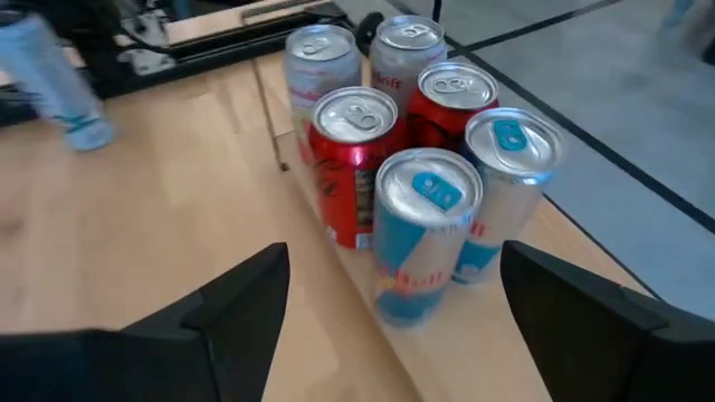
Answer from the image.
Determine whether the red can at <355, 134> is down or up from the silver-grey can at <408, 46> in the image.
down
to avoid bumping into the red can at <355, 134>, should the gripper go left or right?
right
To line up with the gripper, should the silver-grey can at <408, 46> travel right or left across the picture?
left
